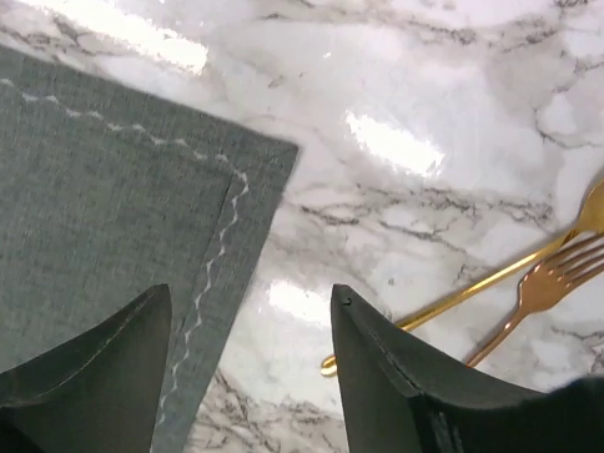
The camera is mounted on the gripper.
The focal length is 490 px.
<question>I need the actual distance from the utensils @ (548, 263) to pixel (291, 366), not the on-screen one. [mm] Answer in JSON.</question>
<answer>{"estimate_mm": 148}</answer>
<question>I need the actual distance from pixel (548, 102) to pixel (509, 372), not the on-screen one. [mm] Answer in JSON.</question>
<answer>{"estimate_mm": 146}</answer>
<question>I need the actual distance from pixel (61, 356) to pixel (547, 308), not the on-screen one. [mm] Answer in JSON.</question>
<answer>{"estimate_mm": 251}</answer>
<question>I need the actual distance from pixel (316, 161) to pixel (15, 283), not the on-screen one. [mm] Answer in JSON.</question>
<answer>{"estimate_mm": 183}</answer>
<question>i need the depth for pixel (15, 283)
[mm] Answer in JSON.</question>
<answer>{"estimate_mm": 267}</answer>
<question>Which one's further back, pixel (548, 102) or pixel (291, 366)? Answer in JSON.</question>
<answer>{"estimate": "pixel (291, 366)"}</answer>
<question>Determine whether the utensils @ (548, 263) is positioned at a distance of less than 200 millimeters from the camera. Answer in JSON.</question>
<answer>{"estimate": false}</answer>
